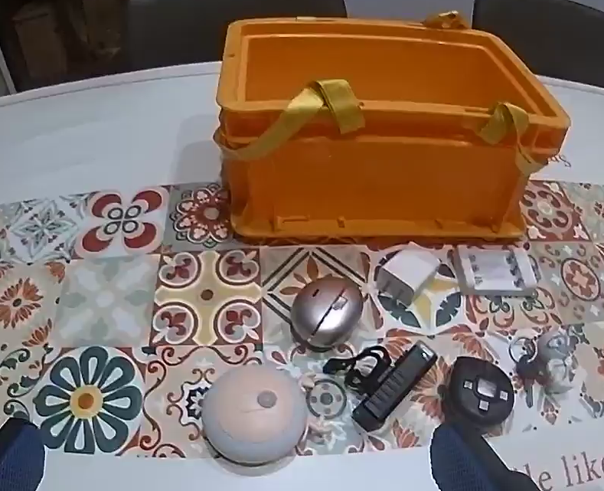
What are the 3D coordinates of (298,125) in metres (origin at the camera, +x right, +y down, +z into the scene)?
(-0.001, -0.087, 0.334)

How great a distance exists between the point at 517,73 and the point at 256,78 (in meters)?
0.27

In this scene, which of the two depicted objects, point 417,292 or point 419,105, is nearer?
point 419,105

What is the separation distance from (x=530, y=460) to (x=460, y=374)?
3.59 inches

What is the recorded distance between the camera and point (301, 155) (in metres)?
0.37

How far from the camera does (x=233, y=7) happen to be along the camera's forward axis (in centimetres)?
70.6

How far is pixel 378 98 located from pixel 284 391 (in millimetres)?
353

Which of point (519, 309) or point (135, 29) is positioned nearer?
point (519, 309)

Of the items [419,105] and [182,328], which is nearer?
[419,105]

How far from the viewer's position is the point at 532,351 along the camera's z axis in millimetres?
364

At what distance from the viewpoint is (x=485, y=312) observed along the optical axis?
390 millimetres

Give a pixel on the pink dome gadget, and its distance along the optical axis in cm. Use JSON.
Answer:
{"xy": [255, 420], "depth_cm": 28.7}

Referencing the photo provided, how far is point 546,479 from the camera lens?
0.947 feet

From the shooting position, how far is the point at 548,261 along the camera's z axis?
1.424 feet

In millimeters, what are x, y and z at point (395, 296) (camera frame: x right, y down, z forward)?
(80, 43, 396)

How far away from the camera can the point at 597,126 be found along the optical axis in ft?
2.10

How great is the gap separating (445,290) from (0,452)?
1.243 feet

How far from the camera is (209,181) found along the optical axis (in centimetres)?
49.5
